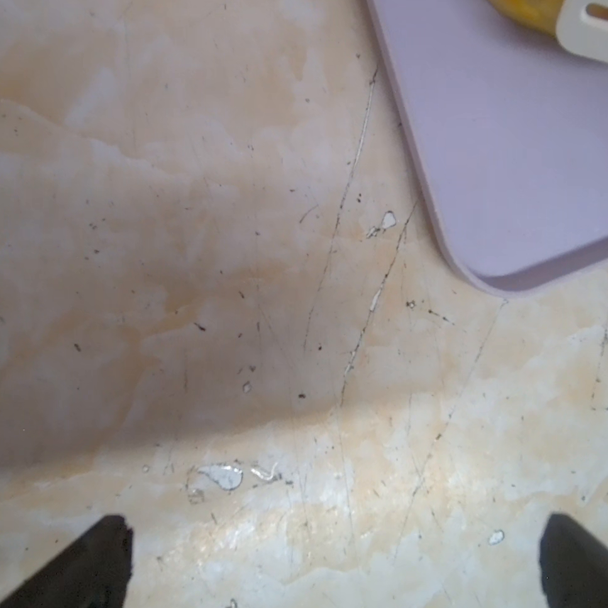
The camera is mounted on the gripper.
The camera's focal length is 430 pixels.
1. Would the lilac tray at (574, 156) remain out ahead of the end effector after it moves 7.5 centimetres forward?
Yep.
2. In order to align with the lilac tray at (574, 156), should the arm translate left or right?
right
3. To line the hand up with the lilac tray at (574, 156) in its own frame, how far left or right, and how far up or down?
Right 11.7 centimetres, then up 5.4 centimetres.
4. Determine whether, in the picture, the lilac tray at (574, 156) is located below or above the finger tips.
Above.
